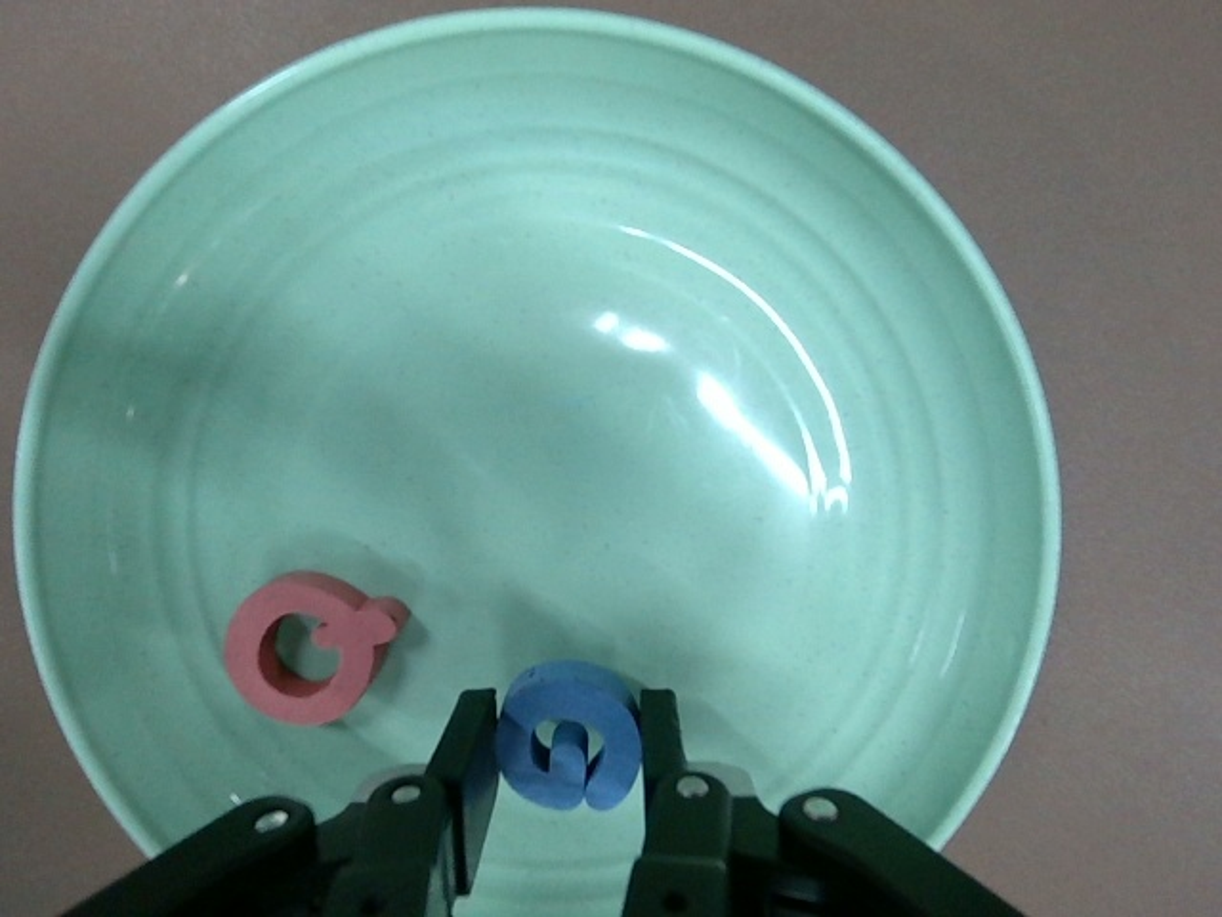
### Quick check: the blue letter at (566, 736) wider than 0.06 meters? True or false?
false

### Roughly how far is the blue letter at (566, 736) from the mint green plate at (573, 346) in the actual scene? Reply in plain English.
Best guess: 0.078 meters.

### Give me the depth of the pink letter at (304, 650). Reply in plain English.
Approximately 0.162 meters.

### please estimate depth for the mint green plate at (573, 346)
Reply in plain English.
Maybe 0.155 meters.

